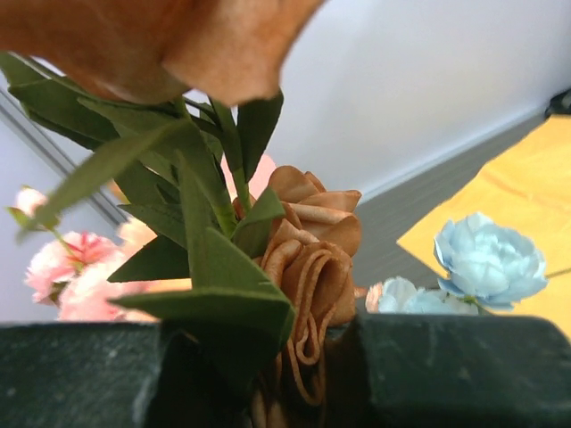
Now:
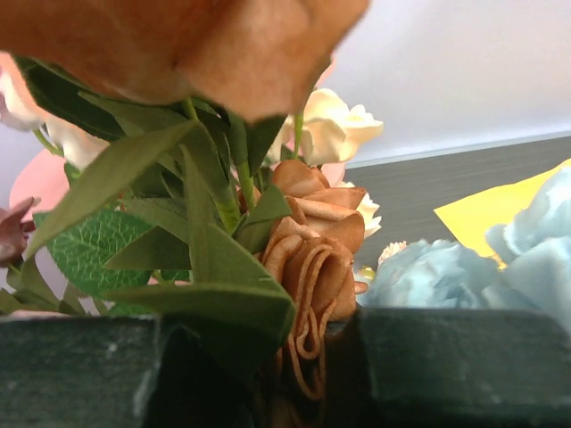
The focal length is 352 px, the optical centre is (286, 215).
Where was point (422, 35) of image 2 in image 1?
[338, 109]
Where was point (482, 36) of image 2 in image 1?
[384, 95]
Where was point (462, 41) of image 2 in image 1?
[371, 103]
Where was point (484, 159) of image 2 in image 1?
[422, 183]
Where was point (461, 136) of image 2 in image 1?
[398, 169]
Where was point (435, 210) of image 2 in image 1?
[398, 241]
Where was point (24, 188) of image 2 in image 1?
hidden
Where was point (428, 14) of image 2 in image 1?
[337, 94]
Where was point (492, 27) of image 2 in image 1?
[389, 87]
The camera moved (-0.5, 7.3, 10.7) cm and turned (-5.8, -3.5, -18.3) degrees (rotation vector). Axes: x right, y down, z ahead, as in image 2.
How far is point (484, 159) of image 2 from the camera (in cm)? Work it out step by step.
In image 1: (422, 183)
Lens distortion: small
Without the rotation = (422, 183) rotated by (5.8, 3.5, 18.3) degrees = (457, 196)
Disparity in y = 196 - 159 = 37 px
Pixels from centre = 196 - 215 = -19 px
Depth = (focal length * move down - pixels from centre * move ahead) / disparity = (352 * 7.3 - (-19) * 10.7) / 37 = (2569.6 - (-203.3)) / 37 = 2772.9 / 37 = 74.9 cm
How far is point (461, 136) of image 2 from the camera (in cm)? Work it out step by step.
In image 1: (398, 169)
Lens distortion: small
Without the rotation = (398, 169) rotated by (5.8, 3.5, 18.3) degrees = (438, 174)
Disparity in y = 174 - 136 = 38 px
Pixels from centre = 174 - 215 = -41 px
Depth = (focal length * move down - pixels from centre * move ahead) / disparity = (352 * 7.3 - (-41) * 10.7) / 38 = (2569.6 - (-438.7)) / 38 = 3008.3 / 38 = 79.2 cm
